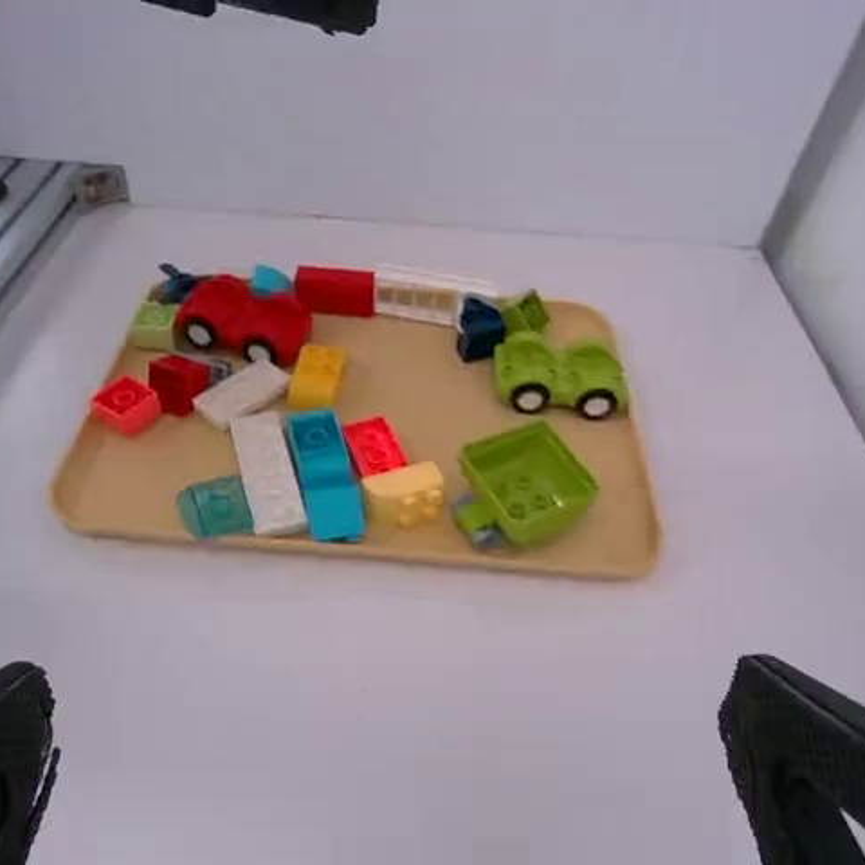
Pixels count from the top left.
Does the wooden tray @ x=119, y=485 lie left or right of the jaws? Left for the wooden tray @ x=119, y=485.
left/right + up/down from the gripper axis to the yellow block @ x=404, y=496 You'd move 0.8 cm to the right and 13.9 cm down.
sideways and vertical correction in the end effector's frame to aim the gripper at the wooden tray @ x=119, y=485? The alignment correction needed for the wooden tray @ x=119, y=485 in the tool frame is 17.4 cm to the left and 15.0 cm down.
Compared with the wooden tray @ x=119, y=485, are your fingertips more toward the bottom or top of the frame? The fingertips are nearer the bottom of the frame than the wooden tray @ x=119, y=485.
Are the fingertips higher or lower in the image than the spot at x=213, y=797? The fingertips are higher in the image.
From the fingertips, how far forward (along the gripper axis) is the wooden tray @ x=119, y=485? It's 32.4 cm.
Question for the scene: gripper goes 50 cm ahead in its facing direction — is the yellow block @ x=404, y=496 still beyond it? No
